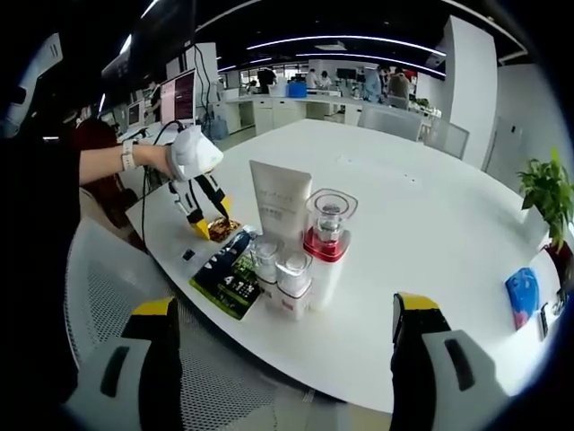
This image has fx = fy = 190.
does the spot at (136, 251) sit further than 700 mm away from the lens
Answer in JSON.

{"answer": false}

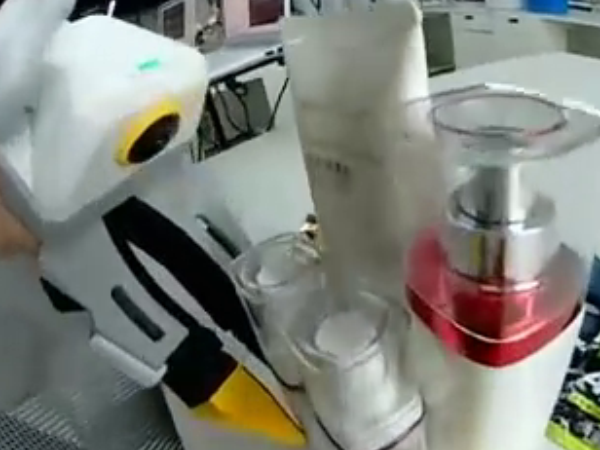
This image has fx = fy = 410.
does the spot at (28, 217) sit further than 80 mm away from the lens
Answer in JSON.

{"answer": true}

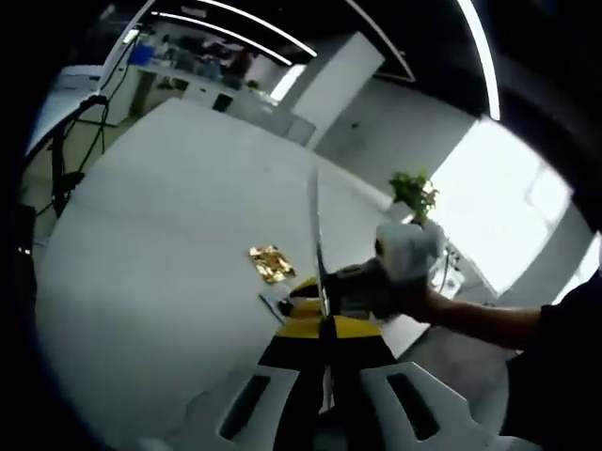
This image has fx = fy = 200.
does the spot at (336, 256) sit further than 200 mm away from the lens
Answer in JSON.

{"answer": true}

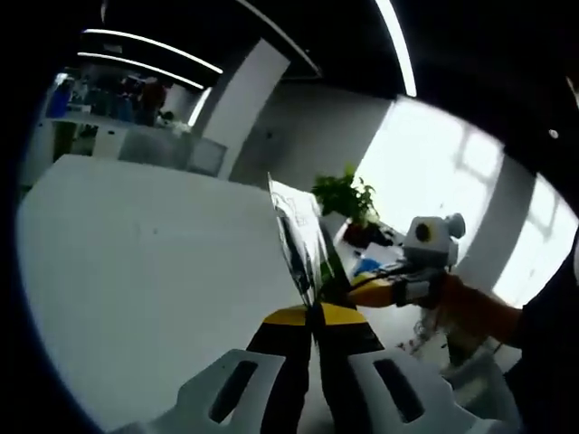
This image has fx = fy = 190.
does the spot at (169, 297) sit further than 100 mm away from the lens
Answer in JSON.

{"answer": true}

